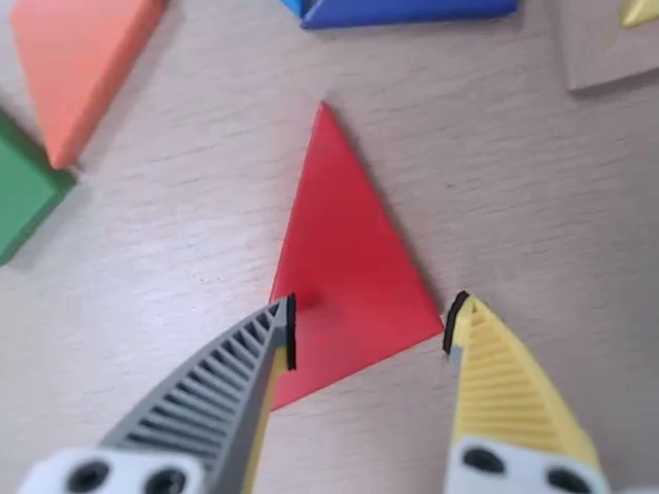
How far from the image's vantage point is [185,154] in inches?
4.94

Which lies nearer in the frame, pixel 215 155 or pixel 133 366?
pixel 215 155

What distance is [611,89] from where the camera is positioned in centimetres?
11.7

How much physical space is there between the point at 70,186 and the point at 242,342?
6.5cm

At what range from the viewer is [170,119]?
123 mm

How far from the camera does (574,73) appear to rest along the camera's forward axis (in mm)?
113

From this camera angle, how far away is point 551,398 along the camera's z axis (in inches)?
3.57

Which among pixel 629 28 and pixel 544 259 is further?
pixel 544 259

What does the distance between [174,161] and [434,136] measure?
0.227ft

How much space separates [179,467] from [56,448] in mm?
118

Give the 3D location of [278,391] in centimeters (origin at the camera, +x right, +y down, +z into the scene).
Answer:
(-1.2, 4.6, 14.4)

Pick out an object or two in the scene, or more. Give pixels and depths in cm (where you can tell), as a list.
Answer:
- red triangle [345,258]: 12.9 cm
- blue triangle [407,11]

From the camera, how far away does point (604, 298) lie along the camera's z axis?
135mm

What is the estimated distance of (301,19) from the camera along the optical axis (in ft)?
0.352

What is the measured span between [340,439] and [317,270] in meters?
0.061

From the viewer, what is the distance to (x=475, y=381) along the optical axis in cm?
9.7

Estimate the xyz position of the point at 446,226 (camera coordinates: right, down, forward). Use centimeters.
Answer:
(3.5, -0.4, 13.0)

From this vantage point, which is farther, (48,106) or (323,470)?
(323,470)
